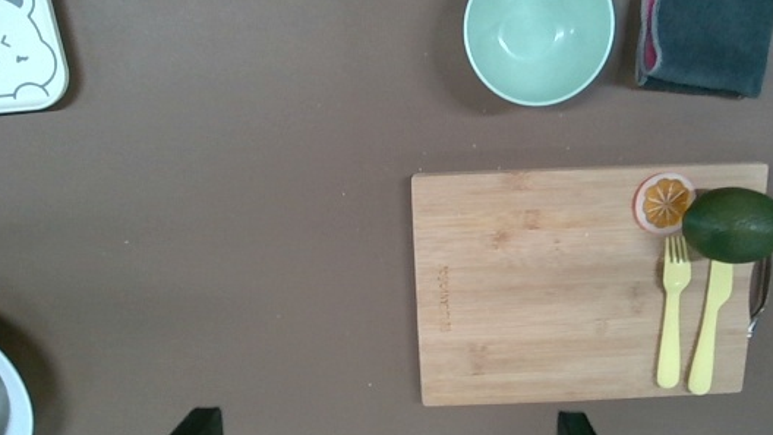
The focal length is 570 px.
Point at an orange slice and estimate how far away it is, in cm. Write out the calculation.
Pixel: (665, 195)
Edges: (648, 231), (676, 172)
Size in the image = sqrt((676 - 648)**2 + (231 - 172)**2) = 65 px
Actual size ~ 5.8 cm
Depth = focal length * actual size / size in the image = 570 * 5.8 / 65 = 50.9 cm
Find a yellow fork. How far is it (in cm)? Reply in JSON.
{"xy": [678, 271], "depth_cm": 53.0}
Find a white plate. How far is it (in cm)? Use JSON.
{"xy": [8, 422], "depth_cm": 56.9}
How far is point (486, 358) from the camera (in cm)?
56.1
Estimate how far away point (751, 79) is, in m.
0.488
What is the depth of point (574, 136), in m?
0.522
